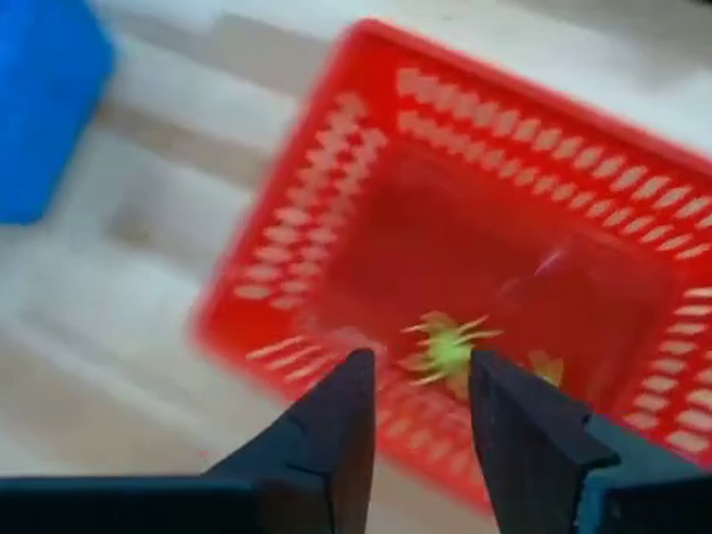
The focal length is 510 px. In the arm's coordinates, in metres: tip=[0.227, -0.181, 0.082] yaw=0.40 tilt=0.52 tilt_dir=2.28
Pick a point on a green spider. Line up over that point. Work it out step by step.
Green spider: at (448, 348)
Spot straight below the gripper: (448, 363)
Offset right in the image ≈ -0.001 m
Offset up in the image ≈ 0.006 m
Image right, in the arm's axes = (cos(yaw), sin(yaw)) = (cos(0.40), sin(0.40)) = (0.921, 0.389)
Image up, in the arm's axes = (-sin(yaw), cos(yaw)) = (-0.389, 0.921)
Move = offset right × image right + offset up × image up = -0.001 × (0.921, 0.389) + 0.006 × (-0.389, 0.921) = (-0.003, 0.005) m
Goal = tip + move = (0.227, -0.181) + (-0.003, 0.005) = (0.224, -0.176) m
Distance to move = √((-0.003)² + 0.005²) = 0.006 m
Lined up already (within 0.02 m)? 0.006 < 0.02, so yes
